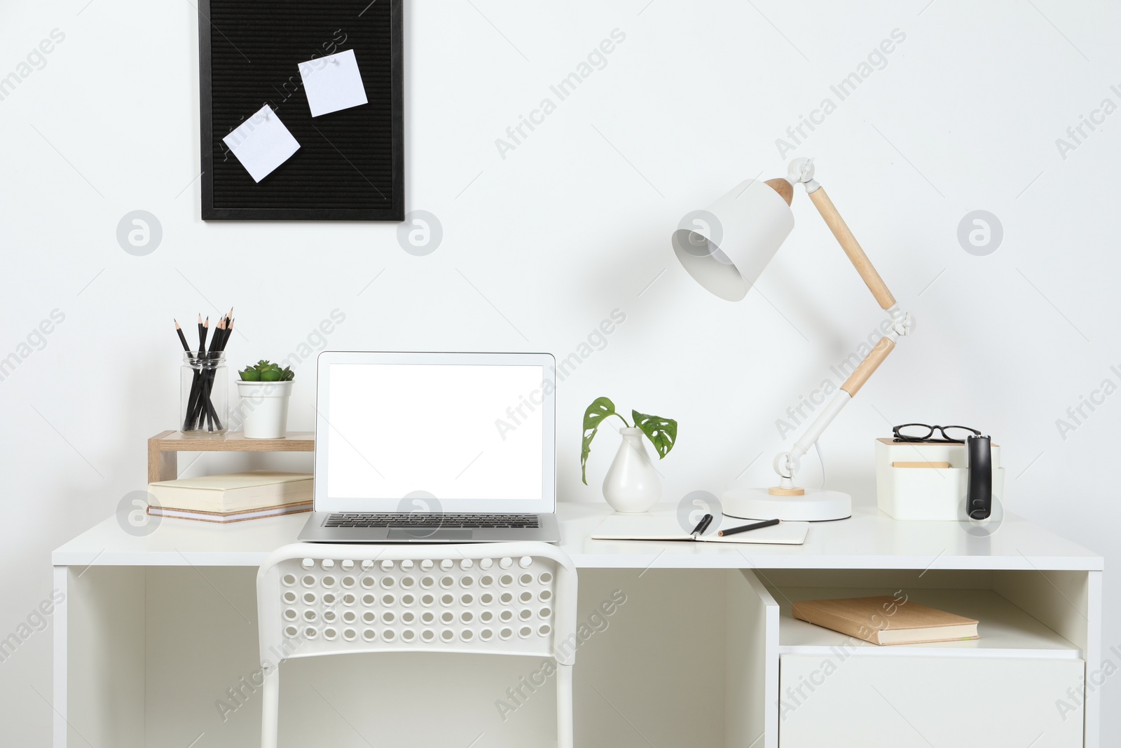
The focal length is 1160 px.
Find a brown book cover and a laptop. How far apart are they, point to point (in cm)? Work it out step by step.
Brown book cover: pixel (887, 620), depth ≈ 146.2 cm
Laptop: pixel (434, 448), depth ≈ 159.0 cm
Gap across the image ≈ 62.0 cm
Depth gap = 159.0 − 146.2 = 12.8 cm
Total distance = √(gap across the image² + depth gap²) = √(62.0² + 12.8²) = 63.3 cm
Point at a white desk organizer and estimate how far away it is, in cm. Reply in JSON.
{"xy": [927, 480], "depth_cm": 161.5}
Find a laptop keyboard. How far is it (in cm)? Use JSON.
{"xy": [429, 521], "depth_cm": 153.4}
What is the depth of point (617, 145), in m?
1.819
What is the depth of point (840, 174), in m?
1.823
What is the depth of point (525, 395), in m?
1.600
